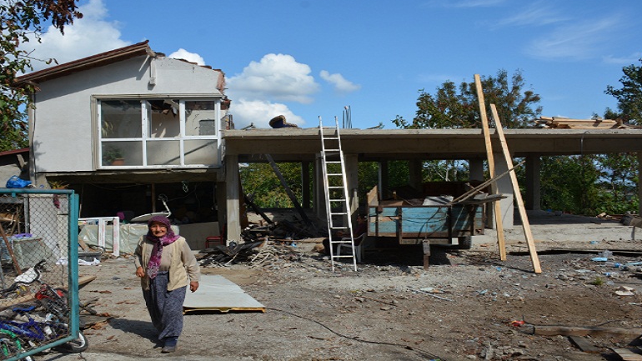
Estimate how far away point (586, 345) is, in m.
5.688
